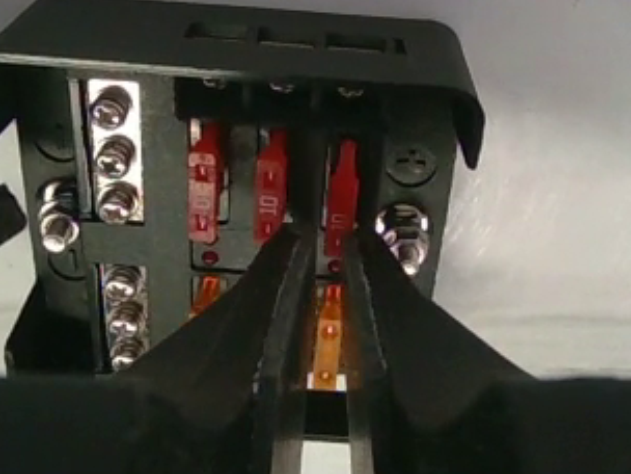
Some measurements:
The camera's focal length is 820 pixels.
the spot at pixel (615, 331) range from camera: 8 inches
measured depth of the spot at pixel (84, 327): 7 inches
range to the spot at pixel (449, 159): 6 inches
distance from camera to the spot at pixel (360, 7): 6 inches
